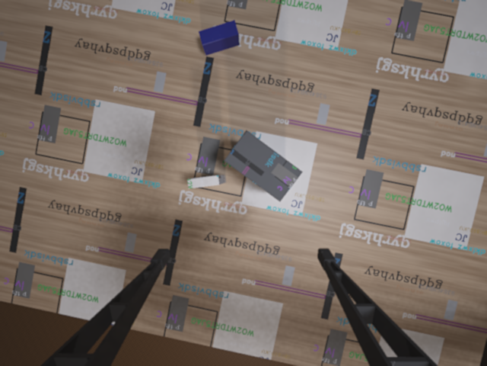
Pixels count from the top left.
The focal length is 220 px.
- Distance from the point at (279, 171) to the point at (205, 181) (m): 0.09 m
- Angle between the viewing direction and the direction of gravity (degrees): 3°
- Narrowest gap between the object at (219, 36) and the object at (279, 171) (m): 0.15 m
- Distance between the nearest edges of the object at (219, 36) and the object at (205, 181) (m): 0.19 m
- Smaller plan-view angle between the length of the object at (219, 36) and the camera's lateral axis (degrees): 16°
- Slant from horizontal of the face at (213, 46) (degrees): 89°
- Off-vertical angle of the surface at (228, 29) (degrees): 90°
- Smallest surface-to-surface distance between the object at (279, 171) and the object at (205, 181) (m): 0.02 m
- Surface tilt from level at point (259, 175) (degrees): 0°
